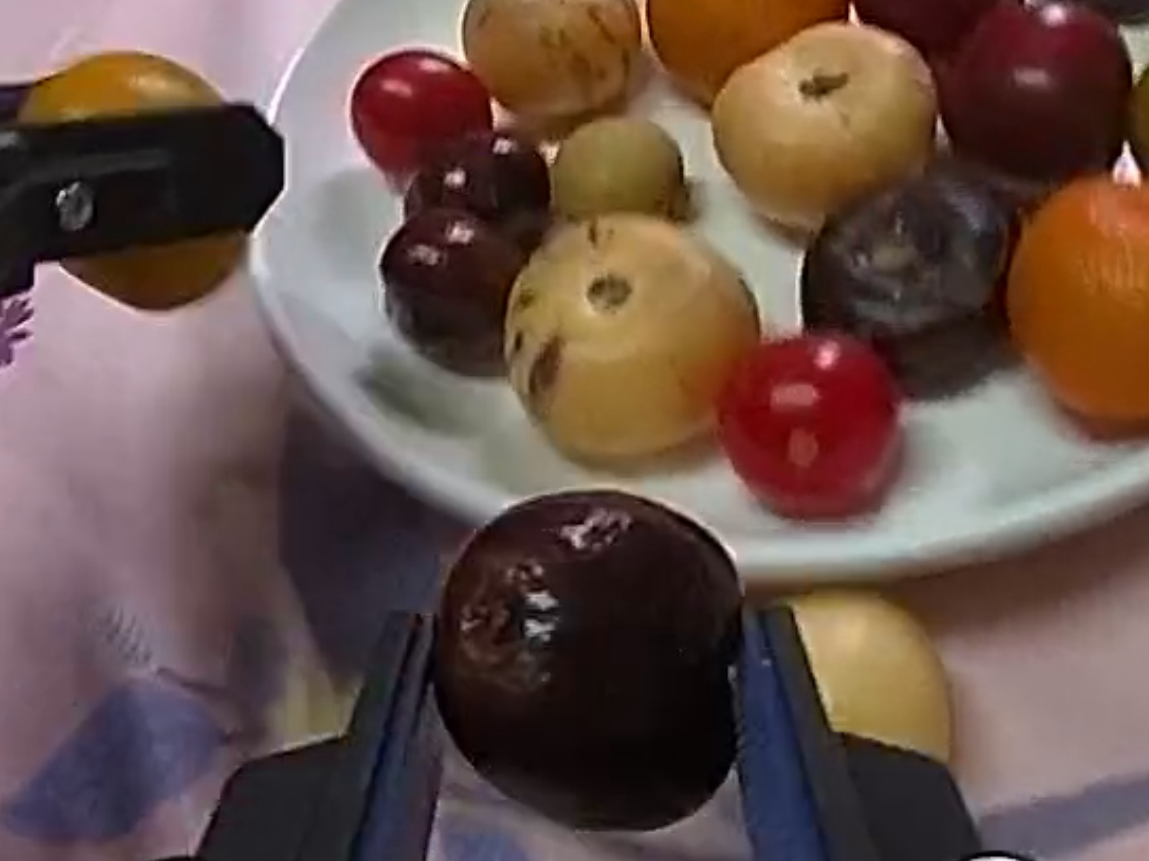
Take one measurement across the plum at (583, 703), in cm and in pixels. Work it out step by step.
Physical span ~ 3.5 cm
Endpoints: (576, 827), (596, 491)
Span in the image = sqrt((596 - 576)**2 + (827 - 491)**2) = 337 px
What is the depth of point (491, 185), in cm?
26.9
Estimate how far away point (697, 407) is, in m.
0.22
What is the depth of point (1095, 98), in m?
0.23
